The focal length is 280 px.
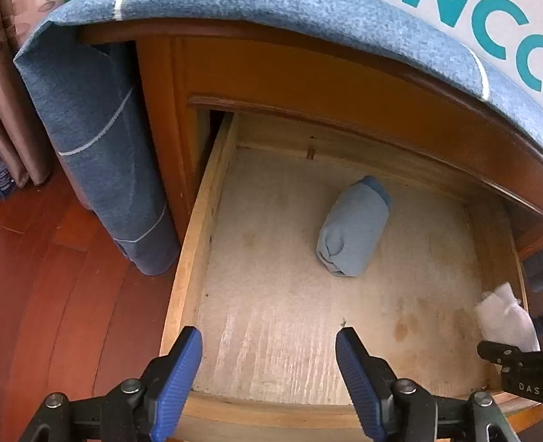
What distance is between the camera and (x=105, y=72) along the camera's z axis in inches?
5.06

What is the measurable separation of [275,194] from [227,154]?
0.069 metres

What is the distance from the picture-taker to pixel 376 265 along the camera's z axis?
28.2cm

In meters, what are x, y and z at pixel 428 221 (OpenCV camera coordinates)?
(0.208, -0.004, 0.327)

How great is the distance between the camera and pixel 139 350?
0.421 metres

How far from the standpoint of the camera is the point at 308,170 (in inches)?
12.82

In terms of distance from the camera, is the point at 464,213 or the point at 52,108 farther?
the point at 464,213

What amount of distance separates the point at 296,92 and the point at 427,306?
0.261 meters

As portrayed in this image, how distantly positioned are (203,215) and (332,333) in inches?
6.17

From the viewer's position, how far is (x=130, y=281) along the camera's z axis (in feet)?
1.585

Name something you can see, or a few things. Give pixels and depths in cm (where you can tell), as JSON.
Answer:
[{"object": "blue cloth", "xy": [107, 138], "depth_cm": 14.9}, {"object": "white XINCCI bag", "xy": [498, 26]}, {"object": "wooden drawer", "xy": [200, 234], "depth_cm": 20.1}]

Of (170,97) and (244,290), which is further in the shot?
(244,290)

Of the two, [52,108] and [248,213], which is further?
[248,213]

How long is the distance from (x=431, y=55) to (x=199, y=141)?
192 mm

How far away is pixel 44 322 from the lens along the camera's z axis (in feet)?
1.321

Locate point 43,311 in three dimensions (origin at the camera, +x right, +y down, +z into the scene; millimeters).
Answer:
(-482, 172, 413)

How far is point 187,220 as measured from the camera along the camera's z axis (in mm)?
287

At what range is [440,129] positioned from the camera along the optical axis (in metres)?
0.148
